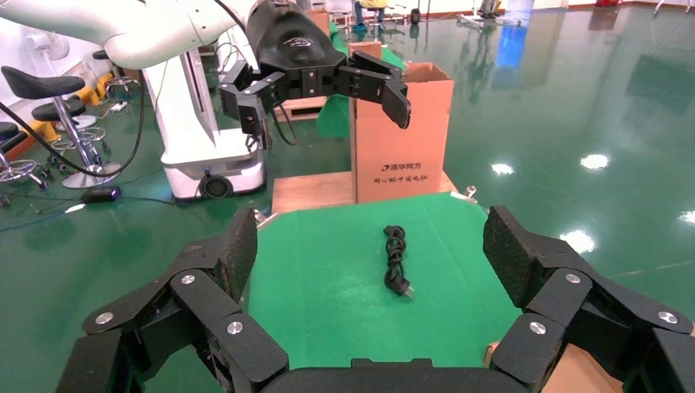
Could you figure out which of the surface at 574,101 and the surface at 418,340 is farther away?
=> The surface at 574,101 is the farther one.
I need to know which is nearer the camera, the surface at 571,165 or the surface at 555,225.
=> The surface at 555,225 is closer to the camera.
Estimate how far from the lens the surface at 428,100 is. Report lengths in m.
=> About 1.45m from the camera.
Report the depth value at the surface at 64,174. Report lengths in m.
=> 2.66m.
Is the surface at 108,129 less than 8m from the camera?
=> Yes
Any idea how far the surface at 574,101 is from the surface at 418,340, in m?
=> ~3.37m
